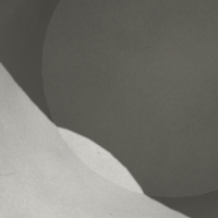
Guess how far the mug seen at (112,103) is from the lens. Use m. Return JSON. -> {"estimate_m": 0.175}
How far back from the lens is the spot at pixel (201,112)? Use m. Return JSON. -> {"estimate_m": 0.170}
Tell me the distance from the camera to the spot at pixel (143,37). Use m. Return JSON. -> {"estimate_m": 0.170}
